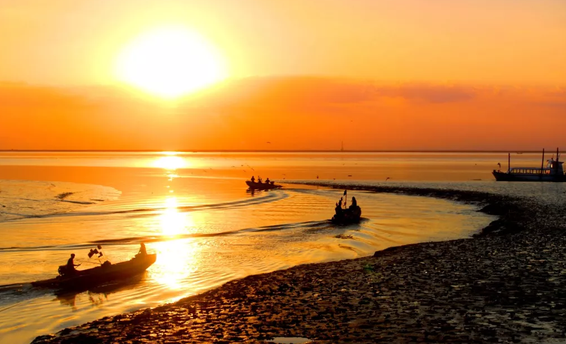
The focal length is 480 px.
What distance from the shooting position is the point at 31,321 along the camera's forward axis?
2056 centimetres

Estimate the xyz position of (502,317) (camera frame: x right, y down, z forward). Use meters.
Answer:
(8.34, 5.55, 18.44)

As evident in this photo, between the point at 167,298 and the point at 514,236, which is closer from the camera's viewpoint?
the point at 167,298

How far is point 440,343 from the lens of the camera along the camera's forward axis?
15809 mm

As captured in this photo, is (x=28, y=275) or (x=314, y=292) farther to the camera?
(x=28, y=275)

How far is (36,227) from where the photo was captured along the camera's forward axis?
46.9 m

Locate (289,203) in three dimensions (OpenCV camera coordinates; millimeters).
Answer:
(999, 4660, 72292)

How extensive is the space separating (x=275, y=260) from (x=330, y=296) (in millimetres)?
11035

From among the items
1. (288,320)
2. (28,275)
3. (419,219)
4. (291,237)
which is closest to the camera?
(288,320)

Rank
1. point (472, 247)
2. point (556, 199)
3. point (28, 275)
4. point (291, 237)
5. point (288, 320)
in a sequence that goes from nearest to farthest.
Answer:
point (288, 320) → point (28, 275) → point (472, 247) → point (291, 237) → point (556, 199)

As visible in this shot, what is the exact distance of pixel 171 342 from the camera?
661 inches

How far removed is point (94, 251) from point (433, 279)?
66.3 feet

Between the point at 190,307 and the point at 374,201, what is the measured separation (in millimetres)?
54553

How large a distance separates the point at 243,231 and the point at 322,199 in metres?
33.2

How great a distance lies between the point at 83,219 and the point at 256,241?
75.2 feet

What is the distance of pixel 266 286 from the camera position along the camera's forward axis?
2462cm

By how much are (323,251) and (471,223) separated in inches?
837

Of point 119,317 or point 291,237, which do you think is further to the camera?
point 291,237

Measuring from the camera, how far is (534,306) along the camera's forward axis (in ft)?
64.9

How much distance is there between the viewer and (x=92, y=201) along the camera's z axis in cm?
7103

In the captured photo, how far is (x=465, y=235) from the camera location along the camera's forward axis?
4242cm

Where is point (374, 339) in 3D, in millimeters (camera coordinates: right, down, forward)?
(3071, 5647, 16270)

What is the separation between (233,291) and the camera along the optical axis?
78.7ft
